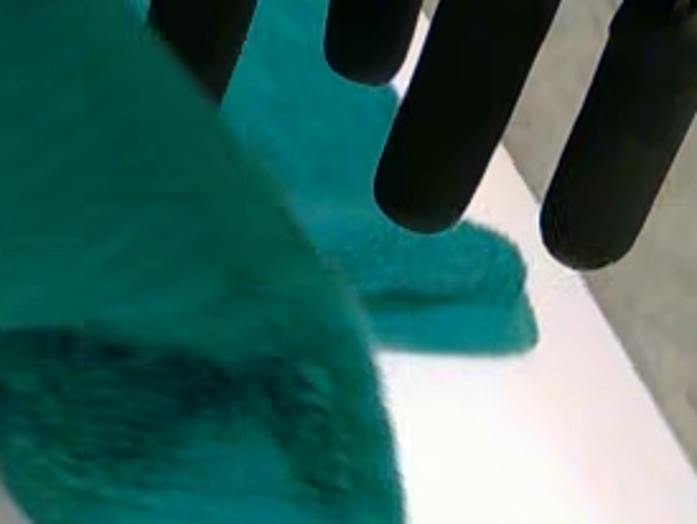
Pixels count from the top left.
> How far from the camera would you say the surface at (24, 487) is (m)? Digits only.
0.167
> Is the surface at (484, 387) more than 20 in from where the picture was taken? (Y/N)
N
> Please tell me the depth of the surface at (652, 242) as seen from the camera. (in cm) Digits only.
56.0
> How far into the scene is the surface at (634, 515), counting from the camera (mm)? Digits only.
434
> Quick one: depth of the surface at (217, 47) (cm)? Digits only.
16.5
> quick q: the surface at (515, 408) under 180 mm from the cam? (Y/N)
N
